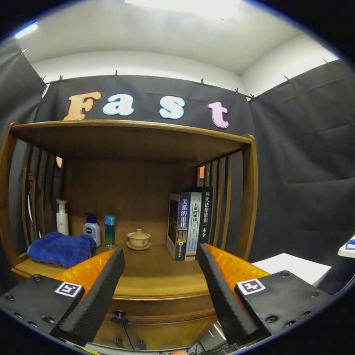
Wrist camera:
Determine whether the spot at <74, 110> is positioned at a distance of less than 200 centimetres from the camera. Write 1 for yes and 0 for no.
1

